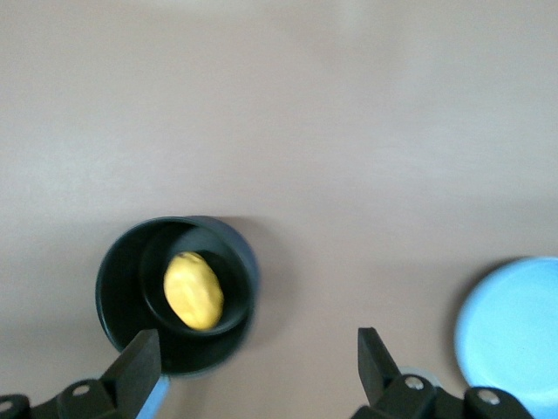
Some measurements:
Work out how far the spot at pixel (503, 195) is from the spot at pixel (484, 320). [centimeters]
15.3
Say the depth of the spot at pixel (4, 103). [centimeters]
42.8
How far back from the lens is the spot at pixel (30, 333)? [centimeters]
45.4
So how far away from us is the spot at pixel (90, 121) in this picture? [centimeters]
42.4
Depth of the spot at pixel (484, 320) from the viewer? [centimeters]
40.7
